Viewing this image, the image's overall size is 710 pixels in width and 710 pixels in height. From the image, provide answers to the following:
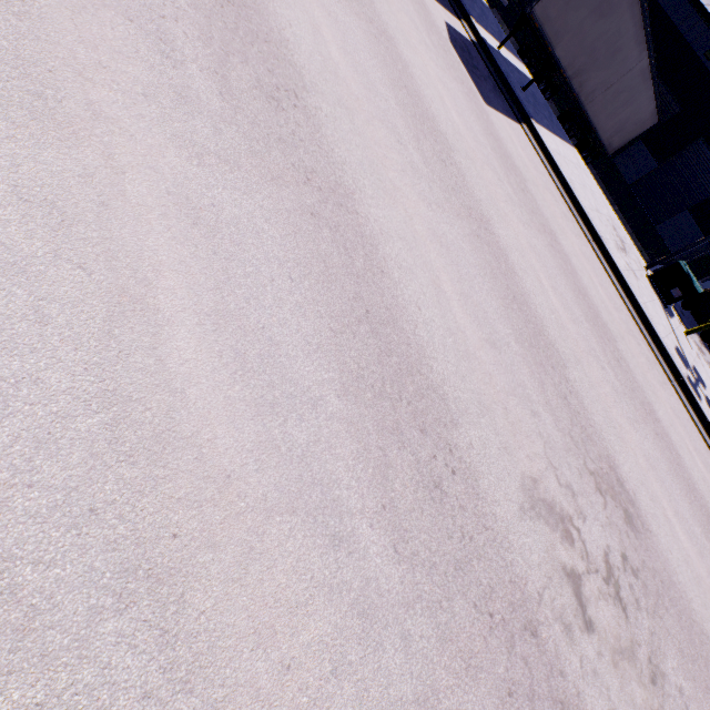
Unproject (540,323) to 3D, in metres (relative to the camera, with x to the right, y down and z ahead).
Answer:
(3.50, -0.60, 6.68)

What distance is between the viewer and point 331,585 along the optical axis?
2.57 metres

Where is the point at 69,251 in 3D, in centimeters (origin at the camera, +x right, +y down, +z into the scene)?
(-195, -71, 243)

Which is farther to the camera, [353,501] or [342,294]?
[342,294]

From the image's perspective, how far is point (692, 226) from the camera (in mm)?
19844

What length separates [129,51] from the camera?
343cm

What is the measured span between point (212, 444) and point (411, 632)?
2139 millimetres

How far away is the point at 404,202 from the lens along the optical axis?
5438 millimetres

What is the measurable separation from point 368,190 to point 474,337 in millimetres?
2560

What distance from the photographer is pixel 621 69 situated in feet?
48.6

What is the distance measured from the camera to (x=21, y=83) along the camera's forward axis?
2688 millimetres

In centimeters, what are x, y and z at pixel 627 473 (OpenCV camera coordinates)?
(485, 210, 632)

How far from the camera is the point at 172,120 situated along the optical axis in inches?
134

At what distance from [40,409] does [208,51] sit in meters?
4.37

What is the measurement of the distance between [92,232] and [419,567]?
3698 millimetres

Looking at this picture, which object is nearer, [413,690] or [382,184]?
[413,690]

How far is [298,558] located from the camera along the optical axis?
8.25 feet

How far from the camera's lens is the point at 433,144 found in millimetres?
7043

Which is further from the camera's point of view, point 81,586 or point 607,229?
point 607,229

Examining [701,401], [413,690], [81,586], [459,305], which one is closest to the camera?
[81,586]

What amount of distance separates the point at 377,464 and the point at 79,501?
84.8 inches

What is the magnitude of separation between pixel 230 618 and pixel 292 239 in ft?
10.6

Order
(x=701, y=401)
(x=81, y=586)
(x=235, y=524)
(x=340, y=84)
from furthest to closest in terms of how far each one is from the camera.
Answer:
(x=701, y=401) → (x=340, y=84) → (x=235, y=524) → (x=81, y=586)
